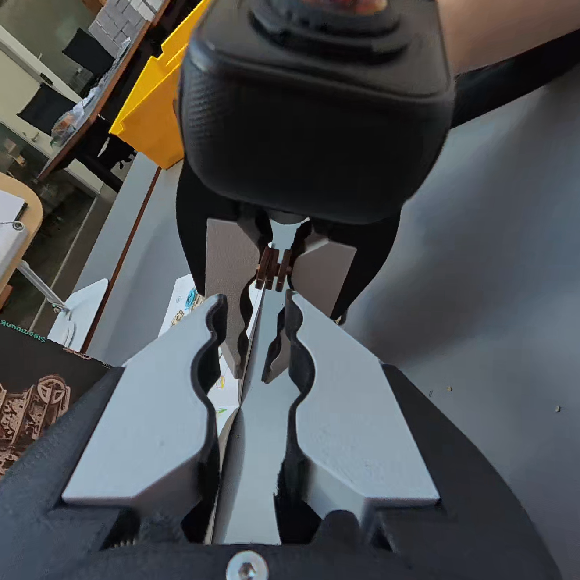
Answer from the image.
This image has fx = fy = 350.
Along the camera's depth axis, how much farther is the wooden board at 33,212 than the point at 243,401 (inches)?
8.6 inches
